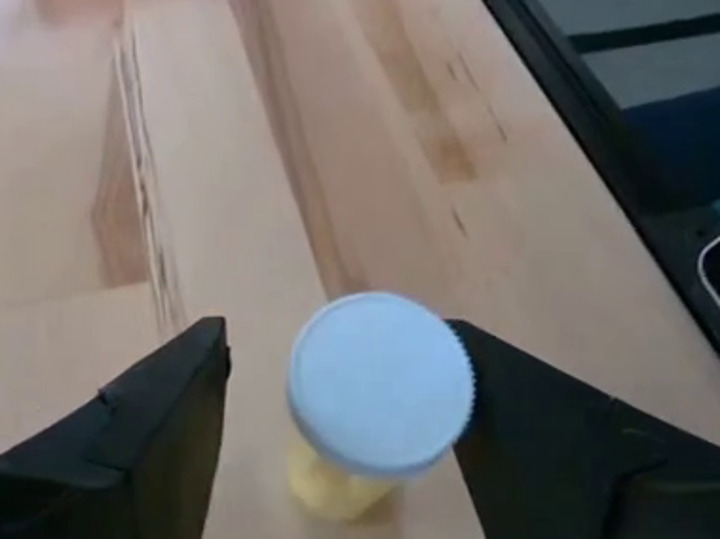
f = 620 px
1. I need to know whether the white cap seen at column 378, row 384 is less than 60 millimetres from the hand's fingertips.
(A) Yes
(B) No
A
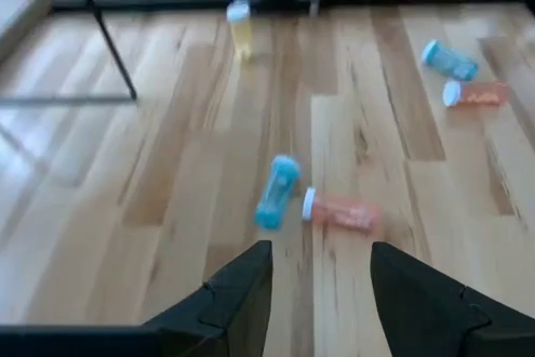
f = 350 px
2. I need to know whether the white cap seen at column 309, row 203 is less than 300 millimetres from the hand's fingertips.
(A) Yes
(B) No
A
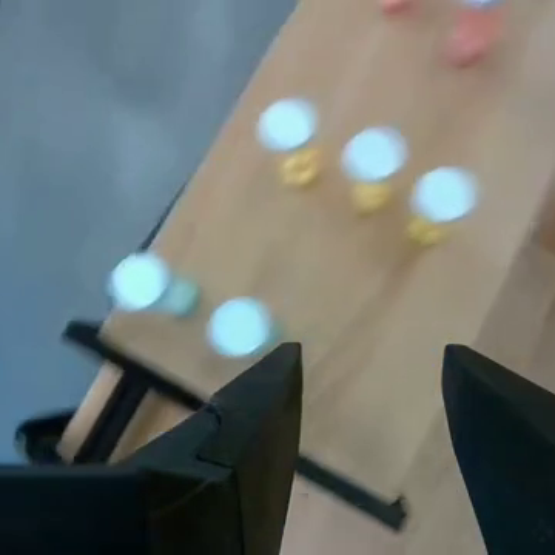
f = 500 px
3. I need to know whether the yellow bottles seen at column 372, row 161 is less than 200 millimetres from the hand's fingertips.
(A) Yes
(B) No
A
